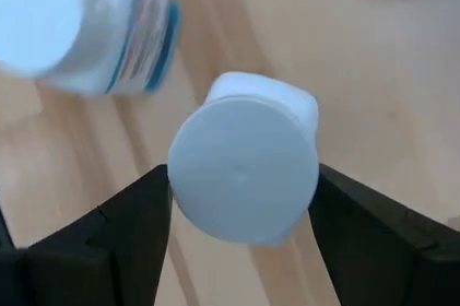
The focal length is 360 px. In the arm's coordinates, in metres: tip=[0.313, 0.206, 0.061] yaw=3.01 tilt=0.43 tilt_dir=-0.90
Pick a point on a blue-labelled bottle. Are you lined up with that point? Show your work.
Blue-labelled bottle: pixel (61, 19)
Going straight down, the gripper lands at: (243, 180)
Offset right in the picture ≈ -0.050 m
Offset up in the picture ≈ 0.047 m
Picture right, in the arm's axes = (cos(yaw), sin(yaw)) = (cos(3.01), sin(3.01)) = (-0.991, 0.131)
Picture up, in the arm's axes = (-sin(yaw), cos(yaw)) = (-0.131, -0.991)
Move = offset right * picture right + offset up * picture up = -0.050 * (-0.991, 0.131) + 0.047 * (-0.131, -0.991) = (0.043, -0.053) m
Goal = tip + move = (0.313, 0.206) + (0.043, -0.053) = (0.356, 0.153) m
Distance to move = sqrt(0.043^2 + (-0.053)^2) = 0.068 m
Lined up (within 0.02 m)? 0.068 >= 0.02, so no
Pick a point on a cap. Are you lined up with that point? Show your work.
Cap: pixel (180, 192)
Going straight down, the gripper lands at: (243, 180)
Offset right in the picture ≈ -0.012 m
Offset up in the picture ≈ 0.000 m
Picture right, in the arm's axes = (cos(yaw), sin(yaw)) = (cos(3.01), sin(3.01)) = (-0.991, 0.131)
Picture up, in the arm's axes = (-sin(yaw), cos(yaw)) = (-0.131, -0.991)
Move = offset right * picture right + offset up * picture up = -0.012 * (-0.991, 0.131) + 0.000 * (-0.131, -0.991) = (0.012, -0.002) m
Goal = tip + move = (0.313, 0.206) + (0.012, -0.002) = (0.325, 0.204) m
Distance to move = sqrt(0.012^2 + (-0.002)^2) = 0.012 m
Lined up (within 0.02 m)? 0.012 < 0.02, so yes
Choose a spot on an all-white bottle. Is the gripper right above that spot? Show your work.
All-white bottle: pixel (243, 172)
Going straight down, the gripper lands at: (243, 180)
Offset right in the picture ≈ 0.004 m
Offset up in the picture ≈ 0.007 m
Picture right, in the arm's axes = (cos(yaw), sin(yaw)) = (cos(3.01), sin(3.01)) = (-0.991, 0.131)
Picture up, in the arm's axes = (-sin(yaw), cos(yaw)) = (-0.131, -0.991)
Move = offset right * picture right + offset up * picture up = 0.004 * (-0.991, 0.131) + 0.007 * (-0.131, -0.991) = (-0.005, -0.006) m
Goal = tip + move = (0.313, 0.206) + (-0.005, -0.006) = (0.308, 0.200) m
Distance to move = sqrt((-0.005)^2 + (-0.006)^2) = 0.008 m
Lined up (within 0.02 m)? 0.008 < 0.02, so yes
